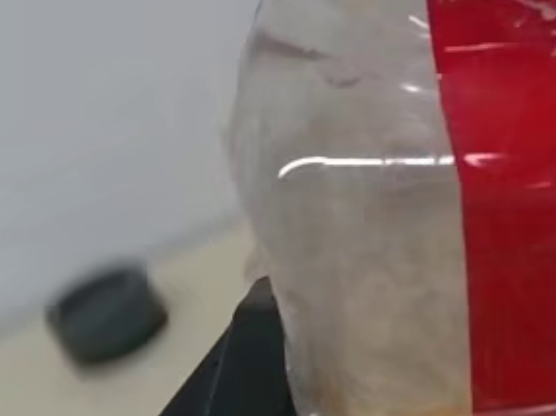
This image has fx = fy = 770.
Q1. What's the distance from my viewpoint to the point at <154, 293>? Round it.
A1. 47 centimetres

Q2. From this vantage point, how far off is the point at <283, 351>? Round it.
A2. 7 centimetres

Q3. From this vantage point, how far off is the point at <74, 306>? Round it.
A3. 48 centimetres

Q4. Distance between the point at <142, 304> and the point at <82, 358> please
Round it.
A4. 4 centimetres

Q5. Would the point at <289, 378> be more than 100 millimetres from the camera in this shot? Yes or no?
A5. no

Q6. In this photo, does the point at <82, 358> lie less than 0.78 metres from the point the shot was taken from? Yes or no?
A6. yes

